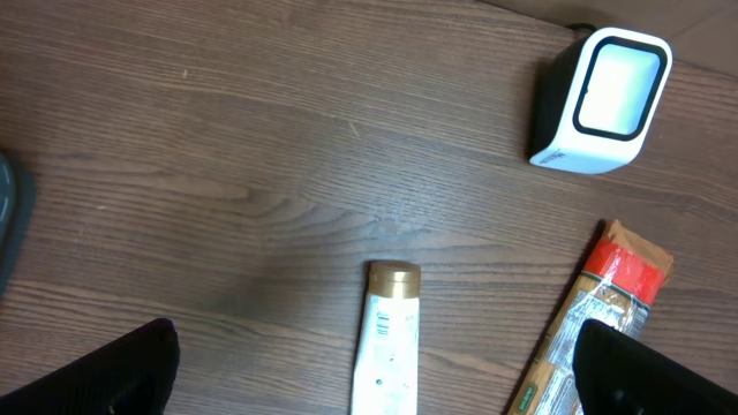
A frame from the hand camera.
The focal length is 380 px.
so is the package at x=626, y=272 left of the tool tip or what No.
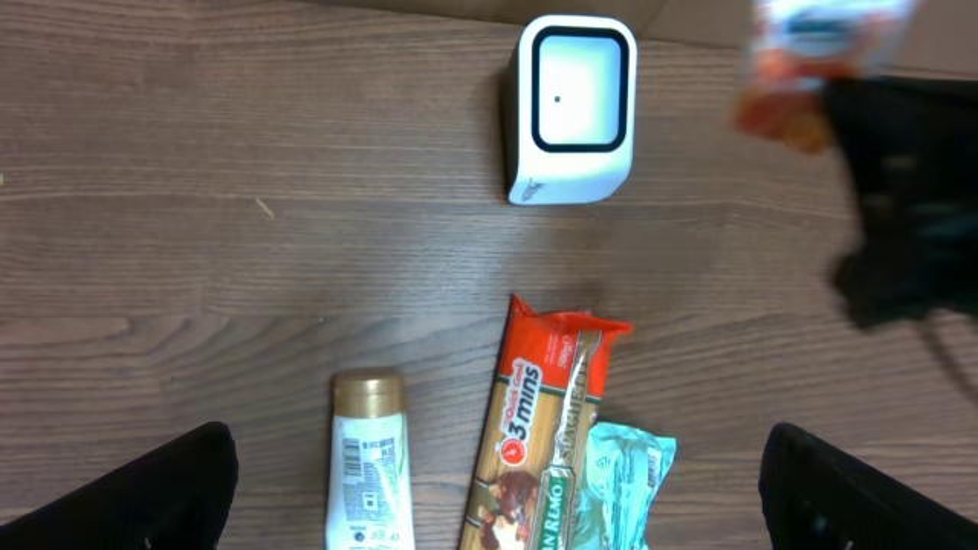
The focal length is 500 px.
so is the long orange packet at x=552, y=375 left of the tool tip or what No.
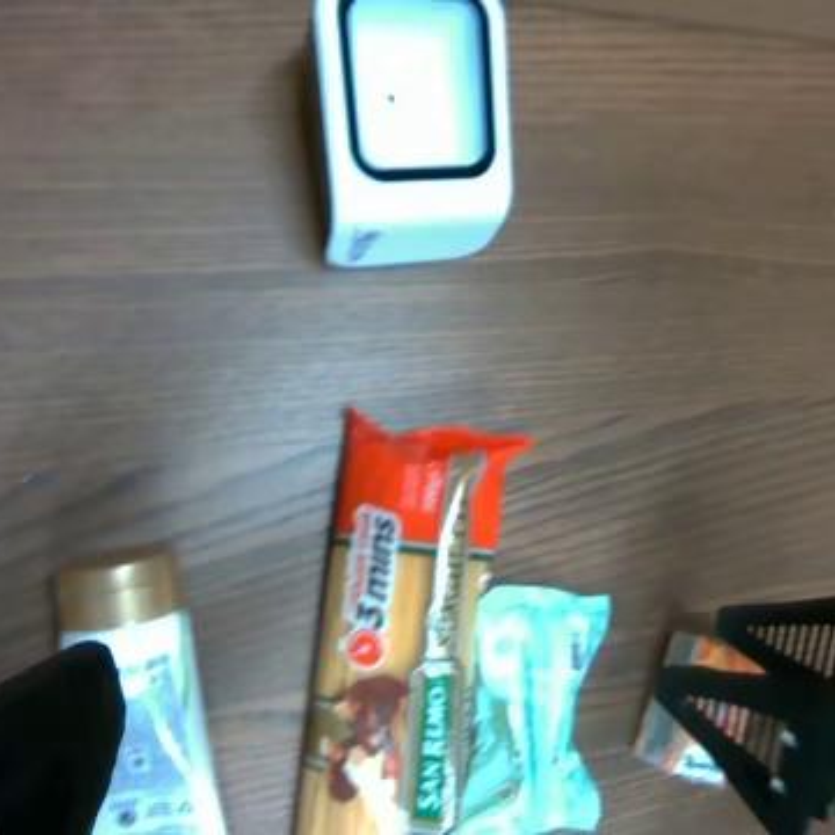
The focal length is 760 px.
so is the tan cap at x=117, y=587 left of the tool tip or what Yes.
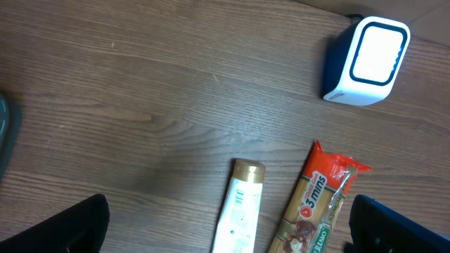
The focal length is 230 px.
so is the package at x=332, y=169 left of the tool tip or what No.
